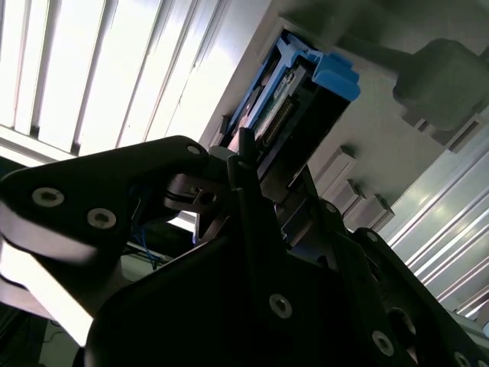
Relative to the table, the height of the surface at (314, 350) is 9 inches.
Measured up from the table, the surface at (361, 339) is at 9 inches.
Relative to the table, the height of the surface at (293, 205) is 6 inches.
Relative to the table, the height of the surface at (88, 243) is 9 inches.
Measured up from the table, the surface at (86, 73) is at 0 inches.
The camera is 10 inches above the table.
